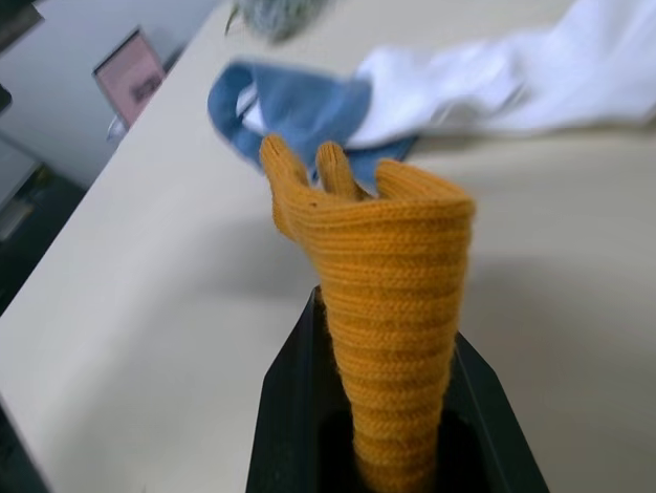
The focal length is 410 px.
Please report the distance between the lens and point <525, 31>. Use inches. ~10 inches
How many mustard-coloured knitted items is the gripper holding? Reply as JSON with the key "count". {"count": 1}
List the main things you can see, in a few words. Ribbed knit item, blue and white cloth items, fuzzy grey item, black gripper, pale table
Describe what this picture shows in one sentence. A black gripper holds a ribbed orange-yellow knitted item above a pale table, with blue and white fabric items lying behind it.
